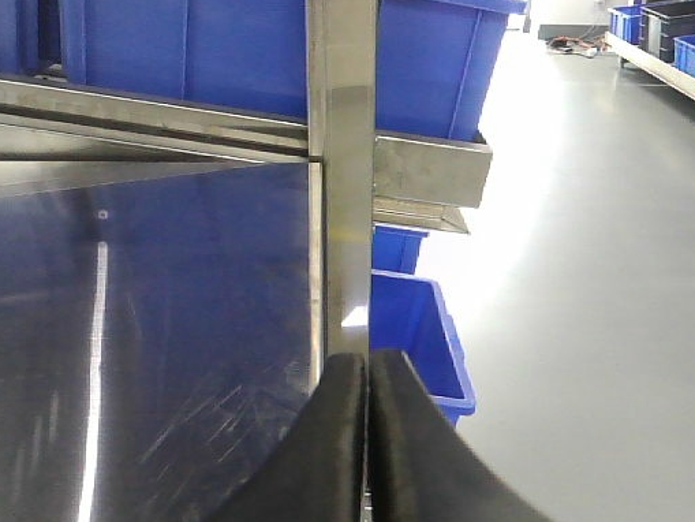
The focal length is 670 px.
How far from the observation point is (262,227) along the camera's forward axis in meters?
0.545

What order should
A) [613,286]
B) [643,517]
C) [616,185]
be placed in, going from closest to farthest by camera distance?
1. [643,517]
2. [613,286]
3. [616,185]

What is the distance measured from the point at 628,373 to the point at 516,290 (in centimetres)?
43.0

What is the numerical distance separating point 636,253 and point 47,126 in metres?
1.983

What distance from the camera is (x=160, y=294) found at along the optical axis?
443 mm

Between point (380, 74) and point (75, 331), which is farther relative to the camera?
point (380, 74)

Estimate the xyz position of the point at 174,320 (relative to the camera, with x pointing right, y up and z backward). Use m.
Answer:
(-0.104, -0.036, -0.412)

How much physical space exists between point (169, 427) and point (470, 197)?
48.6cm

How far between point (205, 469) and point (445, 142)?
0.502 m

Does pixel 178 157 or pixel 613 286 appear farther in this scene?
pixel 613 286

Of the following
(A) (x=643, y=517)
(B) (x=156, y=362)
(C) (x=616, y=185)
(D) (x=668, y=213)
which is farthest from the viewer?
(C) (x=616, y=185)

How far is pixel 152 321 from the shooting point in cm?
41.1

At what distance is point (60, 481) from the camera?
0.305 m

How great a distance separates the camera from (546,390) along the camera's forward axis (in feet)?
5.272

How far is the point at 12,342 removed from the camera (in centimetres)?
39.3

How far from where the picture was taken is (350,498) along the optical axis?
78 millimetres

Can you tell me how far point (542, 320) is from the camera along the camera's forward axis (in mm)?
1863

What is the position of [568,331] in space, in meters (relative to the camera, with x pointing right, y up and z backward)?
(0.595, -0.189, -1.817)

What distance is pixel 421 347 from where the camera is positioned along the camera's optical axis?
4.235 ft

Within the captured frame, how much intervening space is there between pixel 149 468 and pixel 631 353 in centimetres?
164.2

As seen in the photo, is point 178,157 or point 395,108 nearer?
point 178,157

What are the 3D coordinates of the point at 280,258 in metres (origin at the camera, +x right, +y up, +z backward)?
(-0.049, 0.002, -0.498)

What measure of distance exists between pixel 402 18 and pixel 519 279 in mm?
1475
